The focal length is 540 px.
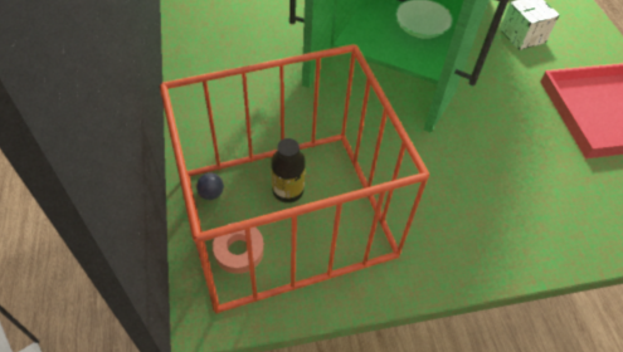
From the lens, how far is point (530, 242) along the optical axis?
779 mm

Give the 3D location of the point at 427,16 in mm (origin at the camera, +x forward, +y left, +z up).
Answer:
(1034, -228, 312)

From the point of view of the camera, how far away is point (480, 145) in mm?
877

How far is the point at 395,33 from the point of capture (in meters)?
1.011

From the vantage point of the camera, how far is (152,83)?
79.9cm

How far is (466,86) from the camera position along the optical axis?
953mm

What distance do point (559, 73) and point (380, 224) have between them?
0.460 meters

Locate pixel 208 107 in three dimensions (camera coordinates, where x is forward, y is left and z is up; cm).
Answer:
(71.0, 13.7, 9.1)

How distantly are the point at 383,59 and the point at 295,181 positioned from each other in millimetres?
341

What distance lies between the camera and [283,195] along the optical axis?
78.5cm

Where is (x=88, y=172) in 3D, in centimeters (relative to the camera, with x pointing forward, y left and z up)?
(39.4, 16.3, 0.2)

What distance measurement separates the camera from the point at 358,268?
0.737 meters

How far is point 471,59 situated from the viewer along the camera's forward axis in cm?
99.3

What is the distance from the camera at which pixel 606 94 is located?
0.949m
